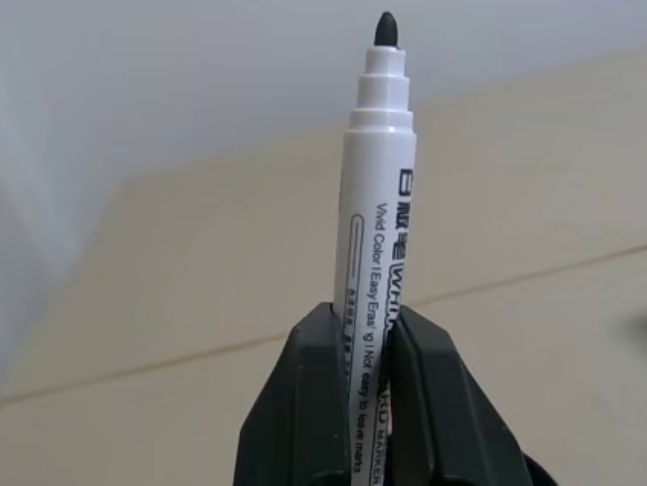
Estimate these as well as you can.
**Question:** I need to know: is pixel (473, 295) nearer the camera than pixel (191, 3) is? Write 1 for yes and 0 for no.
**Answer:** 1

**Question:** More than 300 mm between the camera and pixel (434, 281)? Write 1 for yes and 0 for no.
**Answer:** 1

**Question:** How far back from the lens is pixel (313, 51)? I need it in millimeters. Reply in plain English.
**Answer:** The camera is 805 mm from pixel (313, 51).

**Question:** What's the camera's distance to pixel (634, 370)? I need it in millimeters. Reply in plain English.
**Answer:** Approximately 327 mm.

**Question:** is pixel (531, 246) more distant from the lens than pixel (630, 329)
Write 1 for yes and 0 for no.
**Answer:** 1

